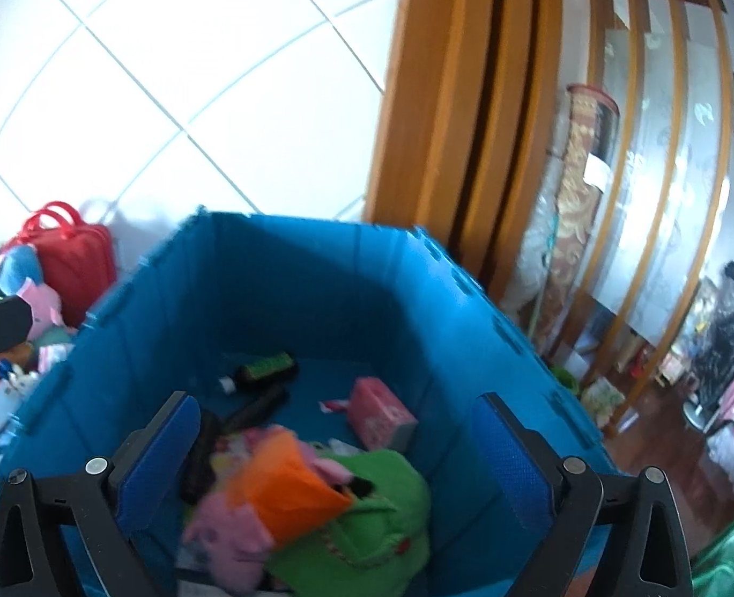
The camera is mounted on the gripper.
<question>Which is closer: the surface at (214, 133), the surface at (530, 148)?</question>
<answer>the surface at (214, 133)</answer>
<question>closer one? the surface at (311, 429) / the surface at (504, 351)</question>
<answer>the surface at (504, 351)</answer>
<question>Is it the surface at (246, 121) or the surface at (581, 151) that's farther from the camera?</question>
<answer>the surface at (581, 151)</answer>
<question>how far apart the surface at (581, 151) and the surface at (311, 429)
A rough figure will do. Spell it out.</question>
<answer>forty-two inches</answer>
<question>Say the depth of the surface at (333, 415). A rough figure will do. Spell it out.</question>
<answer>twenty-two inches</answer>
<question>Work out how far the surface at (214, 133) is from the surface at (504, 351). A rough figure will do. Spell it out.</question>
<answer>twenty-seven inches</answer>
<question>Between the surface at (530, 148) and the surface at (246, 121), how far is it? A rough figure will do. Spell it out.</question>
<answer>twenty-eight inches</answer>
